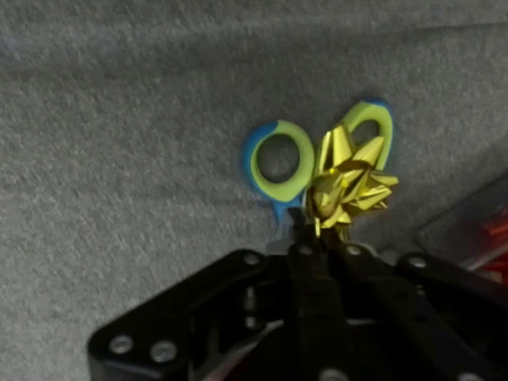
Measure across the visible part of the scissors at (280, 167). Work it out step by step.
Actual span ≈ 4.2 cm
Endpoints: (253, 187), (313, 146)
Apparent span = √((313 - 253)² + (187 - 146)²) = 73 px
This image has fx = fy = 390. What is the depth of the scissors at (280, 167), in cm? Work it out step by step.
Depth = focal length · actual span / apparent span = 390 · 4.2 / 73 = 22.4 cm
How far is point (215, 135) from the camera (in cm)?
22.1
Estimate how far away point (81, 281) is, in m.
0.253
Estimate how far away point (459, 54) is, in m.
0.218
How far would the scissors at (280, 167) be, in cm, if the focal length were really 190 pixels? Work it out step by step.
Depth = focal length · actual span / apparent span = 190 · 4.2 / 73 = 10.9 cm
